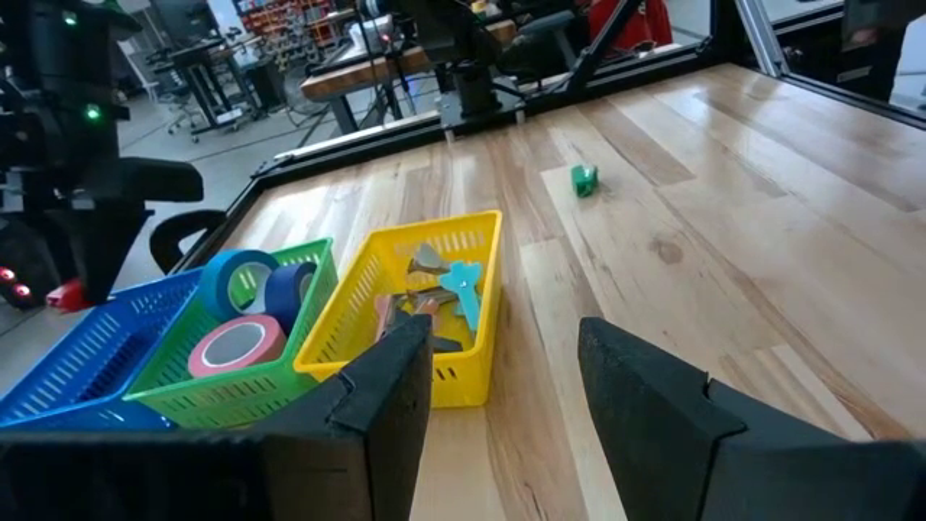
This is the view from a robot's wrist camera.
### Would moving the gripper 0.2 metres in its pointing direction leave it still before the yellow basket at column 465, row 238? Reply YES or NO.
YES

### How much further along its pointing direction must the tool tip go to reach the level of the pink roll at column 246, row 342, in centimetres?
~18.6 centimetres

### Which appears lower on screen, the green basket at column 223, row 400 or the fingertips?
the green basket at column 223, row 400

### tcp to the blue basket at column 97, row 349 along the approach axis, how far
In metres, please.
~0.250 metres

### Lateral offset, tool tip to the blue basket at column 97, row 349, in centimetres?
left 32.7 centimetres

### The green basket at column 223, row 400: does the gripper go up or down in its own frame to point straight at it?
down

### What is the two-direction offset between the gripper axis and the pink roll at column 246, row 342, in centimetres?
left 16.2 centimetres; down 10.4 centimetres

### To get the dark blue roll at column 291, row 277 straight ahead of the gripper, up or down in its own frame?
down

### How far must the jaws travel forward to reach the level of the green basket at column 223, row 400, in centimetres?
~15.0 centimetres

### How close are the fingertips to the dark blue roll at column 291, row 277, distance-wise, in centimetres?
~28.3 centimetres

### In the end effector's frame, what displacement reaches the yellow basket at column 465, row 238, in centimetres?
left 1.2 centimetres; down 5.4 centimetres; forward 26.6 centimetres

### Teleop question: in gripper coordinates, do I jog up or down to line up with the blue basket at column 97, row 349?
down

